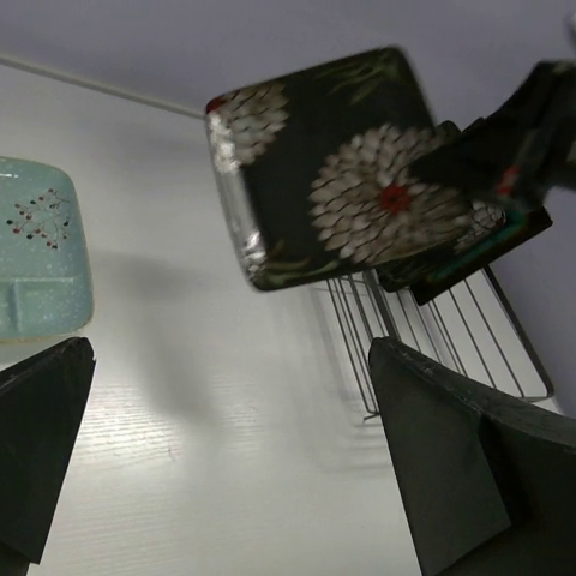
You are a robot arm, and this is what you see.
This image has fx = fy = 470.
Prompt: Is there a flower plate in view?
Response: Yep

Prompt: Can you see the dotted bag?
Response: Nope

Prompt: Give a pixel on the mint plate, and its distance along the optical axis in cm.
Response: (9, 262), 43.7cm

